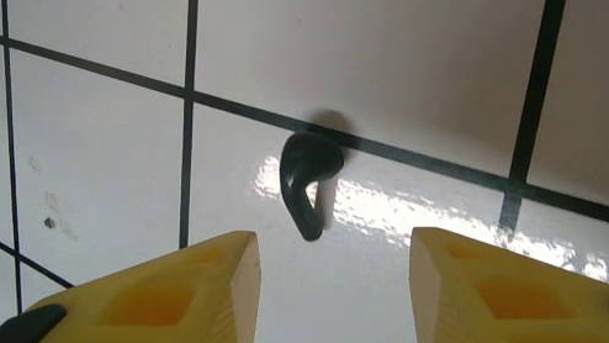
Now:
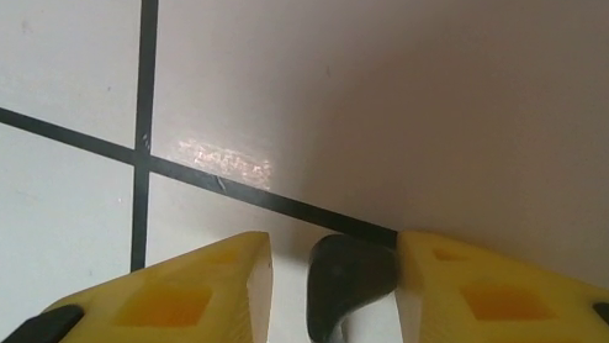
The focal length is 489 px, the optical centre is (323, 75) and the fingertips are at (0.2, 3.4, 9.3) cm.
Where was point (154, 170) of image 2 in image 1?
[196, 101]
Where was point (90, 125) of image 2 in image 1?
[158, 72]
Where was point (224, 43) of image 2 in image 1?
[238, 10]
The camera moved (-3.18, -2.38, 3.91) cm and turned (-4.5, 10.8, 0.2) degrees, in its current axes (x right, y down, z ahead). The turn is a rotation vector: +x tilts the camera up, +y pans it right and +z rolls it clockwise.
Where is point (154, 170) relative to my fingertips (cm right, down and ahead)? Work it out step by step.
Match in image 1: (196, 101)
Lens distortion: small
Corrected for the turn = (196, 101) rotated by (4.5, -10.8, -0.2) degrees = (91, 64)
Parallax in y = 64 - 170 = -106 px
Pixels from centre = 64 - 75 = -11 px
Depth = (focal length * move down - pixels from centre * move ahead) / parallax = (489 * (-2.38) - (-11) * 3.91) / (-106) = (-1163.82 - (-43.01)) / (-106) = -1120.81 / (-106) = 10.6 cm
Right of the camera = (x - centre x) * depth / focal length = (154 - 323) * 10.6 / 489 = -3.7 cm
Down from the camera = (y - centre y) * depth / focal length = (170 - 75) * 10.6 / 489 = 2.1 cm
From the fingertips = (right, down, depth) - fingertips = (-3.7, 2.1, 10.6) - (0.2, 3.4, 9.3) = (-3.9, -1.3, 1.3) cm
Would the fingertips close on that exact spot? no
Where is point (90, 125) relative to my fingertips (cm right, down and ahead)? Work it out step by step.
Match in image 1: (158, 72)
Lens distortion: small
Corrected for the turn = (158, 72) rotated by (4.5, -10.8, -0.2) degrees = (46, 32)
Parallax in y = 32 - 125 = -93 px
Pixels from centre = 32 - 75 = -43 px
Depth = (focal length * move down - pixels from centre * move ahead) / parallax = (489 * (-2.38) - (-43) * 3.91) / (-93) = (-1163.82 - (-168.13)) / (-93) = -995.69 / (-93) = 10.7 cm
Right of the camera = (x - centre x) * depth / focal length = (90 - 323) * 10.7 / 489 = -5.1 cm
Down from the camera = (y - centre y) * depth / focal length = (125 - 75) * 10.7 / 489 = 1.1 cm
From the fingertips = (right, down, depth) - fingertips = (-5.1, 1.1, 10.7) - (0.2, 3.4, 9.3) = (-5.3, -2.3, 1.4) cm
Would the fingertips close on that exact spot? no
